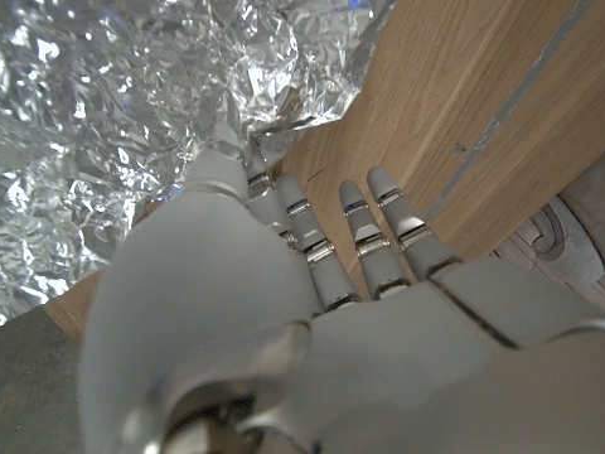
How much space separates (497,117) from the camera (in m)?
0.294

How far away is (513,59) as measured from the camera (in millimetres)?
247

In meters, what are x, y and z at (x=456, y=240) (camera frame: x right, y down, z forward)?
(0.273, 0.022, 0.485)

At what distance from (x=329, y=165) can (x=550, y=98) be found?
0.249 metres

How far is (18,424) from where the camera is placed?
1.925ft

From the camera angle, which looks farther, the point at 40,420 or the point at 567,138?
the point at 40,420

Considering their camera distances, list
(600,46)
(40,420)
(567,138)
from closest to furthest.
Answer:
(600,46), (567,138), (40,420)

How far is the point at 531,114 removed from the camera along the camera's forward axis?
0.303 metres

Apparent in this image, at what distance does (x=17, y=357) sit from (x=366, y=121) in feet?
2.904

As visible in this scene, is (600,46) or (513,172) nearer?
(600,46)

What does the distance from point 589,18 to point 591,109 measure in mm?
136

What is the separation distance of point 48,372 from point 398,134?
853mm

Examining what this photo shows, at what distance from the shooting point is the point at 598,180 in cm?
42.4

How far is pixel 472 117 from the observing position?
0.932 ft

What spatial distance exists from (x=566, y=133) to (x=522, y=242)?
0.252 meters

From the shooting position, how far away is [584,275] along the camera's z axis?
1.479ft

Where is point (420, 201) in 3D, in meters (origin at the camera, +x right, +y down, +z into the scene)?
(0.156, -0.031, 0.365)

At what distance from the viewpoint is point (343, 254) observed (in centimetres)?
41.1

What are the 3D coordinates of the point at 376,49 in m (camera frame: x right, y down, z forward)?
(0.055, -0.121, 0.209)

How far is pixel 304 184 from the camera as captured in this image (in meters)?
0.288

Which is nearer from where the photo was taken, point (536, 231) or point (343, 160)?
point (343, 160)

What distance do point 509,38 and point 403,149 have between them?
113 mm

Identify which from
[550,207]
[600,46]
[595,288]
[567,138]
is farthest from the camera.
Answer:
[550,207]
